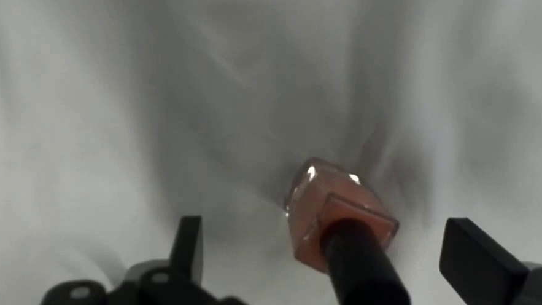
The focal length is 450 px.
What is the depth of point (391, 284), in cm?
11.2
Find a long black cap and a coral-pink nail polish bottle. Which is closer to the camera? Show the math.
Long black cap: at (366, 281), depth ≈ 11.3 cm
Coral-pink nail polish bottle: at (307, 225), depth ≈ 15.2 cm
Compare the depths: 11.3 < 15.2
Closer to the camera: long black cap
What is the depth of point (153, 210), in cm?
19.2
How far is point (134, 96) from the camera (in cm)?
17.6
